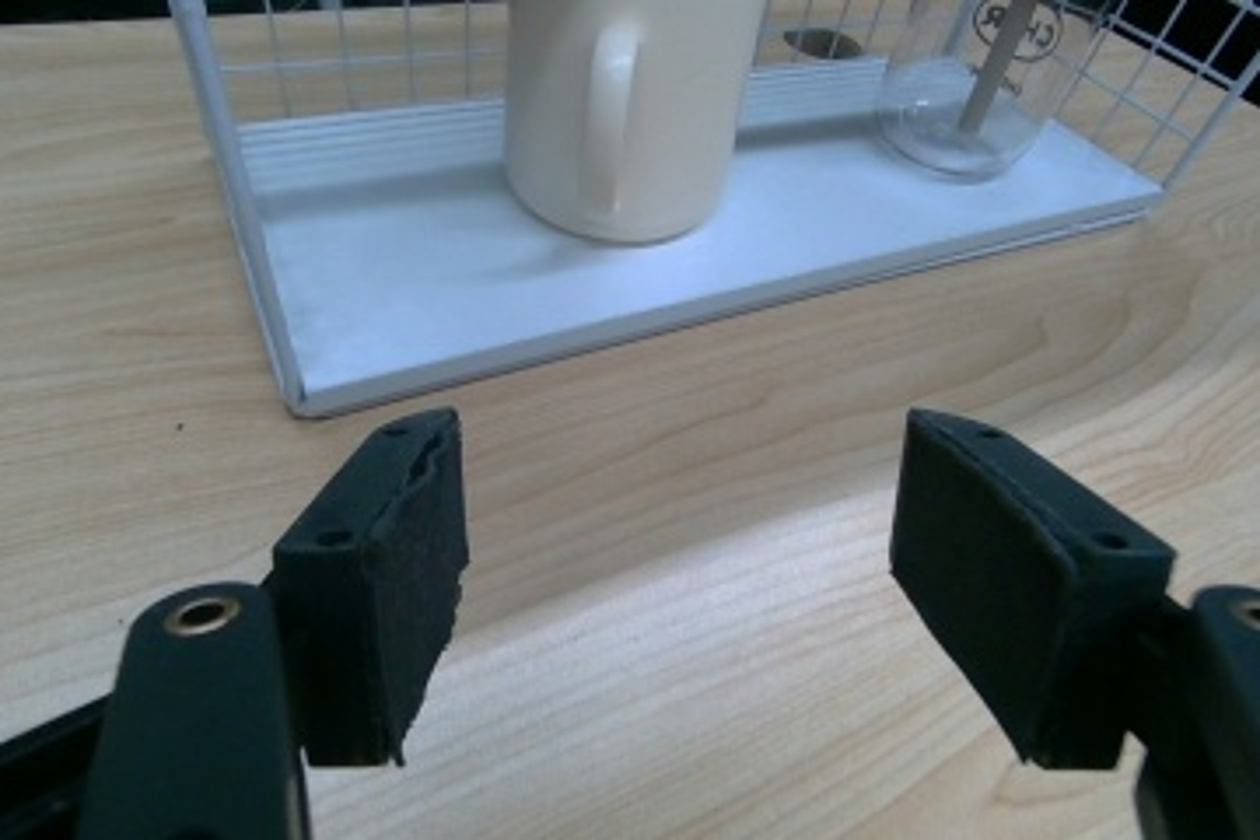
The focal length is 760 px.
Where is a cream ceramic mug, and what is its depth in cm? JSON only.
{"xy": [628, 68], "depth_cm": 20.5}
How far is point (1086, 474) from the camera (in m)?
0.248
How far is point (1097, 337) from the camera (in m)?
0.298
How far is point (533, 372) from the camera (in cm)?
24.9
